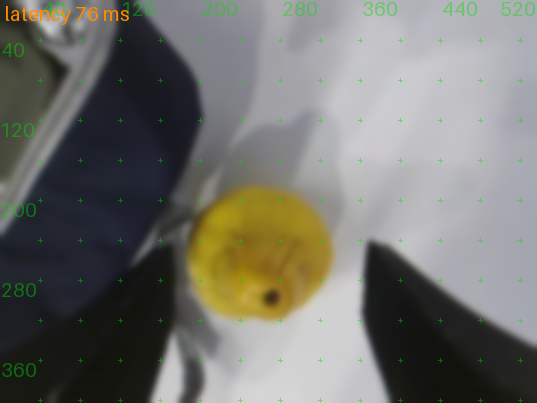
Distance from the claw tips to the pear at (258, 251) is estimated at 3 inches.
